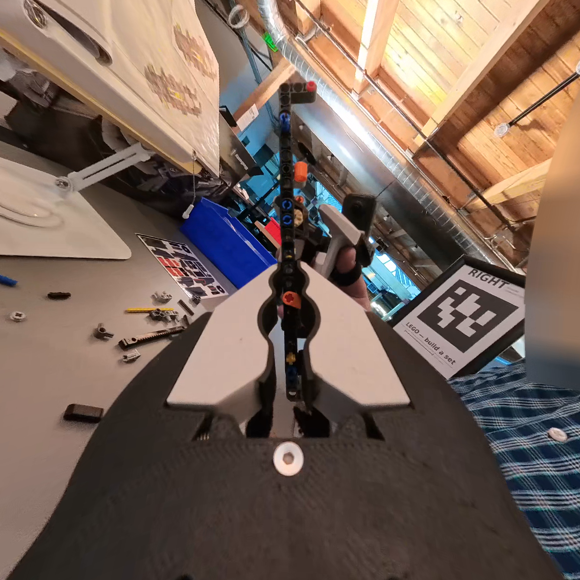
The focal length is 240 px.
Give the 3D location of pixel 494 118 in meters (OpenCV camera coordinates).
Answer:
(2.302, -1.925, 2.733)

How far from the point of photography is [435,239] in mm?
4051

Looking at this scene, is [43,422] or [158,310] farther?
[158,310]

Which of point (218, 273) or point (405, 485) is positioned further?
point (218, 273)

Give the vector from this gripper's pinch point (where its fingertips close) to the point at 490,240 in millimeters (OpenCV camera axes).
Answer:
(3081, -753, 3590)

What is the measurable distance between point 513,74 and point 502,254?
227.9 cm

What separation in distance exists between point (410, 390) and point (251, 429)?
0.932 feet

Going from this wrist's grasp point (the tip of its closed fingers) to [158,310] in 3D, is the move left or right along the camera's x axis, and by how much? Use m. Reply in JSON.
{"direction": "left", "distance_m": 0.172}

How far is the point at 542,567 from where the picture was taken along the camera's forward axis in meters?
0.040

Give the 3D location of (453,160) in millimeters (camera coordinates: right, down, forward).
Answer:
(2423, -1914, 3598)

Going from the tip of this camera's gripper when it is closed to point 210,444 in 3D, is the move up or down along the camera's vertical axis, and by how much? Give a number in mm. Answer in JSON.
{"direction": "down", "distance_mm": 48}

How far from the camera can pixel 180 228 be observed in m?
0.624

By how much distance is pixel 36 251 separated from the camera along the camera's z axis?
0.245 meters

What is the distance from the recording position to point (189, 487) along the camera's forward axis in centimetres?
4.5

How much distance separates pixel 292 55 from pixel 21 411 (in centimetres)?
494.6

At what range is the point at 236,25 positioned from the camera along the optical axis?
12.972 ft

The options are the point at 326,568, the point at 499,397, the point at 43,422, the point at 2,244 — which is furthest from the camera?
the point at 499,397

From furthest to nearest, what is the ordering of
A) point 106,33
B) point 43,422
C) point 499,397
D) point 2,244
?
1. point 499,397
2. point 2,244
3. point 106,33
4. point 43,422

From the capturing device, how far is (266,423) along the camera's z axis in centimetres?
32.6

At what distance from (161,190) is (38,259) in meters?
0.373

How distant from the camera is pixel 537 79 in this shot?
2.181m

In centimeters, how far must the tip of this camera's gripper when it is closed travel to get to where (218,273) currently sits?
48.9

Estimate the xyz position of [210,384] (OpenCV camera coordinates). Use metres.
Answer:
(-0.022, 0.026, 0.068)

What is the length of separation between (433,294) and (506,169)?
3.696 m

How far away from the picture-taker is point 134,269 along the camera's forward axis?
0.358 meters

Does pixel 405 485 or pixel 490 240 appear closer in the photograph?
pixel 405 485

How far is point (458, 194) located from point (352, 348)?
4.760 m
